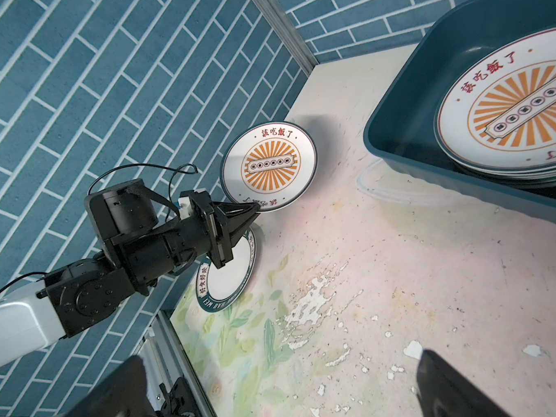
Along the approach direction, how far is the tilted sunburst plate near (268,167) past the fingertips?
41.7 centimetres

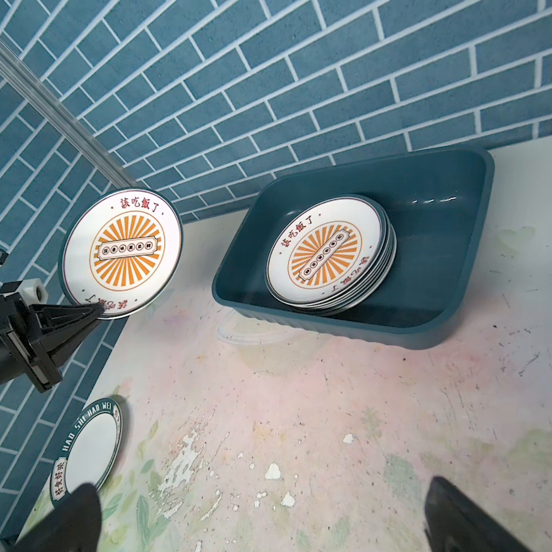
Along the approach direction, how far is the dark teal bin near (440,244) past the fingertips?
35.2 centimetres

